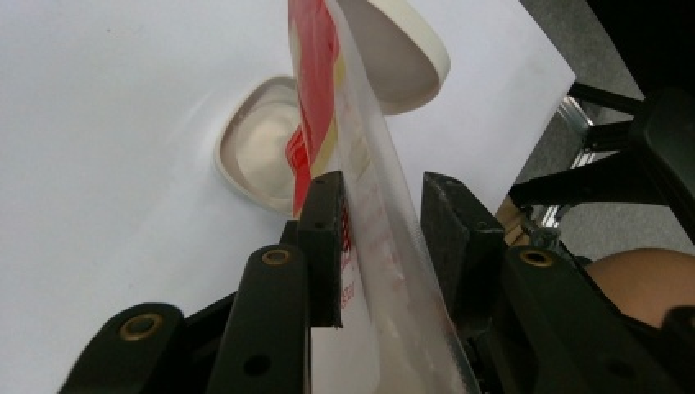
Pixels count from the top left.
5 inches: is the spot at [297, 319] farther than that from the camera? Reply YES or NO. NO
i need the depth for the cream tub @ [253, 148] ~8.8 inches
how far away is the spot at [651, 35] from the cream tub @ [253, 148] ~57.8 inches
What distance is the spot at [651, 35] from the camera at? ~44.8 inches
